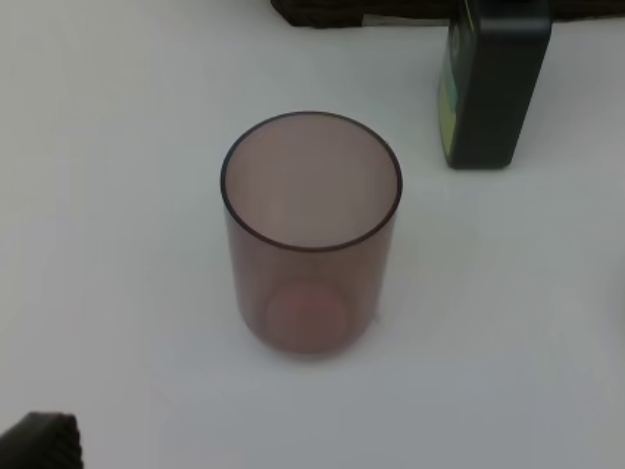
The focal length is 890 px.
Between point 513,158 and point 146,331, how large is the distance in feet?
0.753

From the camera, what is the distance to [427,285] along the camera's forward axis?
1.498 ft

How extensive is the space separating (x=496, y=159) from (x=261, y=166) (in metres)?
0.167

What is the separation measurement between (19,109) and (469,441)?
0.322 m

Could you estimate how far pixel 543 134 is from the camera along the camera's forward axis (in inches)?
20.67

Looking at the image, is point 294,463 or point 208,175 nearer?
point 294,463

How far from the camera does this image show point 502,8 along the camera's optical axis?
16.39 inches

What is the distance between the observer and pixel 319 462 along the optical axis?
1.295ft

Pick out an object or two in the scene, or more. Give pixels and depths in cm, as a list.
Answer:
- translucent purple-brown cup [311, 231]: 41.3 cm

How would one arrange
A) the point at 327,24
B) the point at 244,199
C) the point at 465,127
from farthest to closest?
the point at 327,24, the point at 465,127, the point at 244,199

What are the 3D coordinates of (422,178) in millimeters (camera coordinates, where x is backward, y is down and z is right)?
(-505, -32, 63)

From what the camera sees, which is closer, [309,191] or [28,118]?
[309,191]

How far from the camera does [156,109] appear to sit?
0.534m

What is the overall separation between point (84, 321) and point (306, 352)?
0.110 m

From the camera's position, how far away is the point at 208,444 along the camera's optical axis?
1.311ft

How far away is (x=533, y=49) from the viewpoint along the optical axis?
16.63 inches

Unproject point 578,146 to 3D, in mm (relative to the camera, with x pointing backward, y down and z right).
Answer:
(-520, -52, 156)

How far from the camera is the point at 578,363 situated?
426 millimetres
